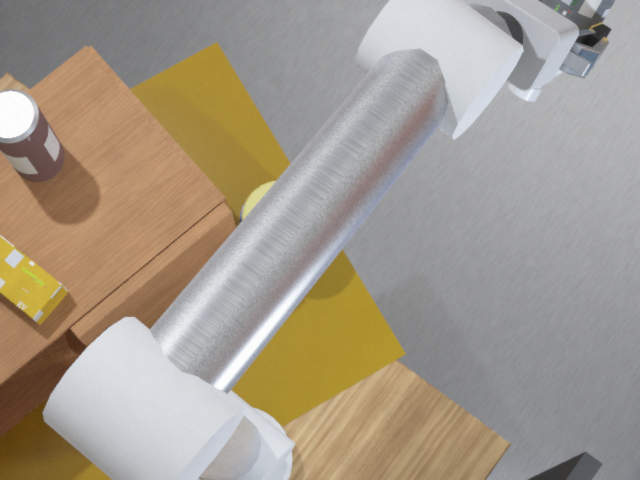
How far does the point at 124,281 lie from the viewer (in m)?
1.329

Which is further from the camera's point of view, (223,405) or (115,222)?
(115,222)

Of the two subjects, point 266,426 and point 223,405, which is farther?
point 266,426

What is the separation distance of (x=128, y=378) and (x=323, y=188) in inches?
7.47

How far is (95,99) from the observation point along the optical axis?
54.17 inches

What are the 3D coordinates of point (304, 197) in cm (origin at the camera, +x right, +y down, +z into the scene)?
(-1.0, -2.8, 88.7)

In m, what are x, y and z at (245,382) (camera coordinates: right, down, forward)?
(-0.083, 0.158, 1.481)

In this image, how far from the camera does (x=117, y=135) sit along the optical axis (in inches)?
53.79

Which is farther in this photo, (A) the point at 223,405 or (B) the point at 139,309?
(B) the point at 139,309

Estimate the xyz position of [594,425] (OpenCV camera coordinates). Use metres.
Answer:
(0.497, 0.336, 2.412)

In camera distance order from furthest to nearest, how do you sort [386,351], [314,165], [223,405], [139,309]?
[386,351]
[139,309]
[314,165]
[223,405]

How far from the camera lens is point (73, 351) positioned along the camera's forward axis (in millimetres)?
1460

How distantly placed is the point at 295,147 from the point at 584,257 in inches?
22.94

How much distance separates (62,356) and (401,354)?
37.4cm

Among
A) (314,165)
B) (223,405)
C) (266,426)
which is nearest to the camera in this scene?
(223,405)

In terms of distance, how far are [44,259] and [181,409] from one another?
1.888 ft

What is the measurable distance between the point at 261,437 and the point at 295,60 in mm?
1418

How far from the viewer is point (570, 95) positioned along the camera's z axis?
256.7cm

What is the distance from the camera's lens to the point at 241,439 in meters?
1.102

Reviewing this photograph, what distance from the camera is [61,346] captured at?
1.440 meters

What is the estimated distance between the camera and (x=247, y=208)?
56.29 inches

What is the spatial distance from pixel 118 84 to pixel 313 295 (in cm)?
32.6

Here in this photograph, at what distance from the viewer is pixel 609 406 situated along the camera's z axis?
242.1cm
